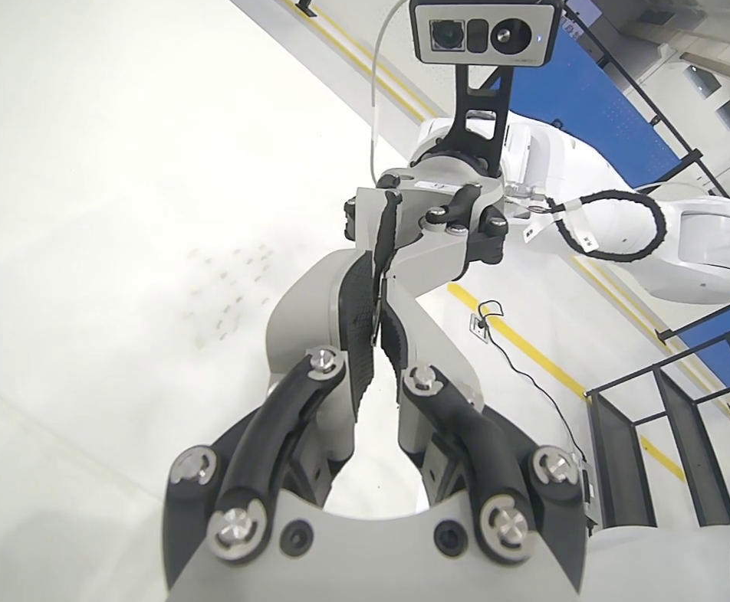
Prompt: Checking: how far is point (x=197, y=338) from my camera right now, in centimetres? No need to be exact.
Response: Approximately 27 centimetres.

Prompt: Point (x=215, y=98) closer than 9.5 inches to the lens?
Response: No.

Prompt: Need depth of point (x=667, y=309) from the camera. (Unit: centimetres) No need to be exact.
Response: Approximately 331 centimetres.

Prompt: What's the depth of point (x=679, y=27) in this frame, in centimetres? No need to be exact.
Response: Approximately 480 centimetres.

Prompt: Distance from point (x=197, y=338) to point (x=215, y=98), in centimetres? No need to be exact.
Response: Approximately 31 centimetres.

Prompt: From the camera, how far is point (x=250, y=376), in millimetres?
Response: Approximately 286 millimetres.

